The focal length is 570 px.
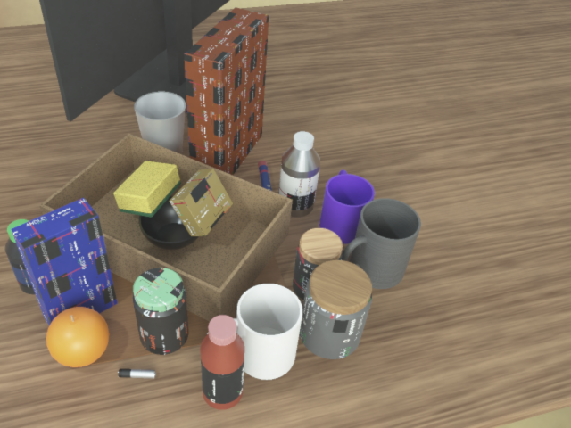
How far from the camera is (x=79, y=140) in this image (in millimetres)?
1028

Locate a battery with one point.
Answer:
[136, 374]

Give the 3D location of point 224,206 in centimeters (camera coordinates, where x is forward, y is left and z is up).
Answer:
(83.7, 9.0, 1.1)

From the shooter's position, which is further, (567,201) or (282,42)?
(282,42)

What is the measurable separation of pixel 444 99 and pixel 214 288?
0.73 metres

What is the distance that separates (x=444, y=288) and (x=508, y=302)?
3.56 inches

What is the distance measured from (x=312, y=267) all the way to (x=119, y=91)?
613 mm

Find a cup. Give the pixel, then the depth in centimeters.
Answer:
[165,128], 91.5 centimeters

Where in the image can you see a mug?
(382,251)

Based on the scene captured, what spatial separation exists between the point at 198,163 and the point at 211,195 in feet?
0.30

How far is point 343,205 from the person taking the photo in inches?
33.08

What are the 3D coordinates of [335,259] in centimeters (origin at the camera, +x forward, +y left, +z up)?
(75.2, -6.6, -5.9)

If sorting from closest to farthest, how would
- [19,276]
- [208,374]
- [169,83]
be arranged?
1. [208,374]
2. [19,276]
3. [169,83]

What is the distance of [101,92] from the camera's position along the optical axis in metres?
0.97

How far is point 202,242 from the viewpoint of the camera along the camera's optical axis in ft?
2.84

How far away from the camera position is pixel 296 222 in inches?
36.25

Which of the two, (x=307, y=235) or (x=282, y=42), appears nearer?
(x=307, y=235)

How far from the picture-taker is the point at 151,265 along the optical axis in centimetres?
75.2

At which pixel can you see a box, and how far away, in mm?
(227, 90), 843 mm

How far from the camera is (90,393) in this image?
27.00 inches

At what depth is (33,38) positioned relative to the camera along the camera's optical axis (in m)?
1.27
